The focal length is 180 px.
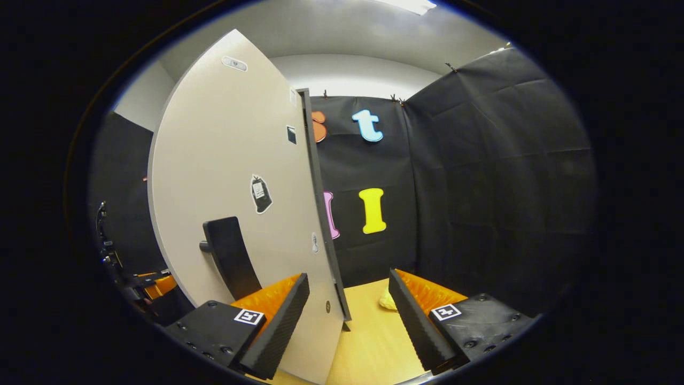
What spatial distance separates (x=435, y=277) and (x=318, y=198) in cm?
115.1

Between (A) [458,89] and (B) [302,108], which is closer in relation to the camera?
(B) [302,108]

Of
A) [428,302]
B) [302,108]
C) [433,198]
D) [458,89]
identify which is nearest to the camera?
[428,302]

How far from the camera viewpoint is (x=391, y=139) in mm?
1155

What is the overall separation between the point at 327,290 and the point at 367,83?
5.359 ft

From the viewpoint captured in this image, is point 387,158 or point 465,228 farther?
point 387,158

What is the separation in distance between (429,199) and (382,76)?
1348 millimetres

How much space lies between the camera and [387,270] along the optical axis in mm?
1151

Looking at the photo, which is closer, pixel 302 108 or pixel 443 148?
pixel 302 108

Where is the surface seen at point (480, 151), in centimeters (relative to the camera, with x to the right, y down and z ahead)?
(67.1, -24.9, 61.2)

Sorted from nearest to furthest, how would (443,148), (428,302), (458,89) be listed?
(428,302) → (458,89) → (443,148)

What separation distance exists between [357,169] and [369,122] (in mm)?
408

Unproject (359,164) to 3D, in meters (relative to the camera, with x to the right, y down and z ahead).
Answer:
(0.110, -0.237, 1.098)

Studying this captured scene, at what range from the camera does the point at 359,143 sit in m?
1.10

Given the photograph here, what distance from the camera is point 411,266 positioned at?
3.916 feet

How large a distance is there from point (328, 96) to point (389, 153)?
66.1 cm

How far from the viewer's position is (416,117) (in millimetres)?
1035

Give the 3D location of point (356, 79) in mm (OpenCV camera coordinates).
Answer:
(118, -1146, 1160)

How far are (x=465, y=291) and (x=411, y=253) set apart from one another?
1.871ft

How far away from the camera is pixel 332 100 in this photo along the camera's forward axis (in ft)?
3.49

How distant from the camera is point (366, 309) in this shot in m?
0.64

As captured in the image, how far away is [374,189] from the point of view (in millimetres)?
1122

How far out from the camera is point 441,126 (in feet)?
2.72
